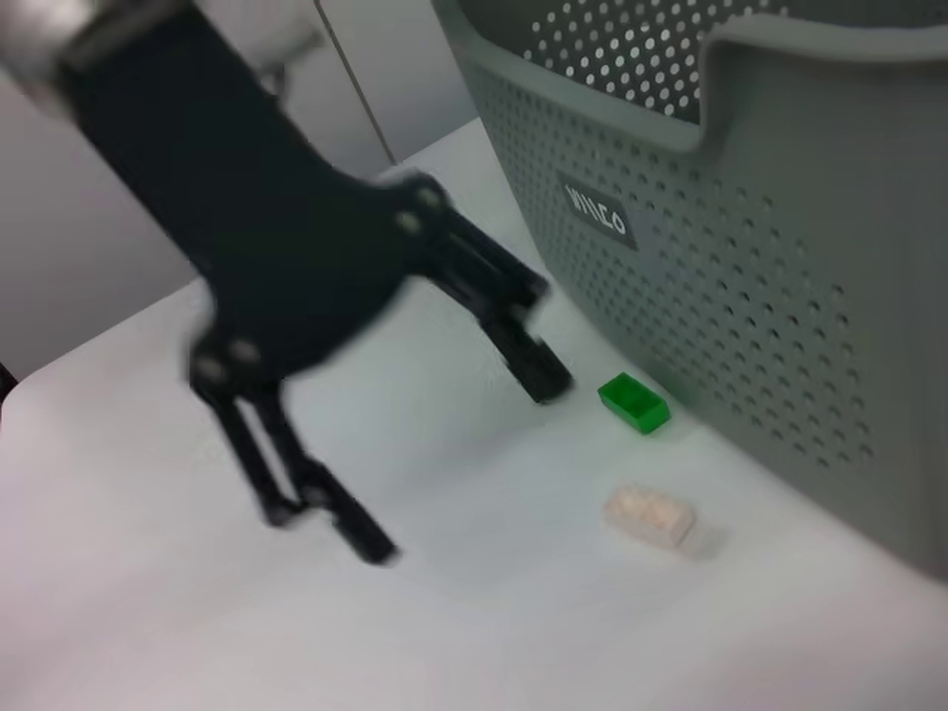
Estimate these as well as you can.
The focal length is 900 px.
In image coordinates where y increases downward, which object has the bigger y value: the green block near (624,393) or the small cream block near (653,517)? Answer: the small cream block
To centre the small cream block near (653,517) in a zoomed-in view, which direction should the image itself be dragged, left or right? Answer: left
Which way does the green block near (624,393) travel if it's shoved inward, toward the photo's middle, right or left? Answer: left
